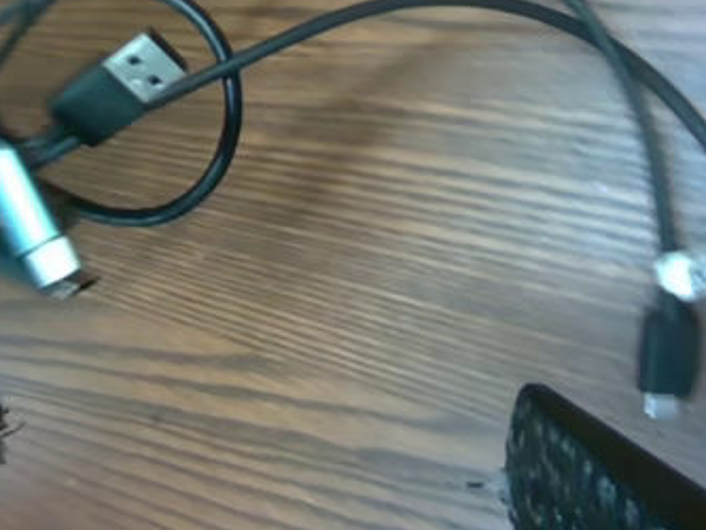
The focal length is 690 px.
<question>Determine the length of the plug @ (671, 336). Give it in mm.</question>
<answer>Around 31 millimetres.</answer>
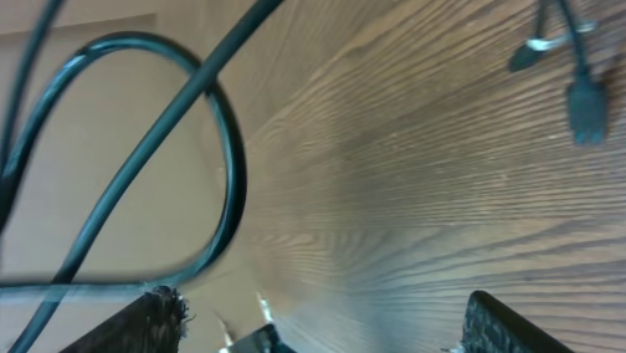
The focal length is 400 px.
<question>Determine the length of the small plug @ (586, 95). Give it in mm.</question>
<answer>Around 34 millimetres.</answer>
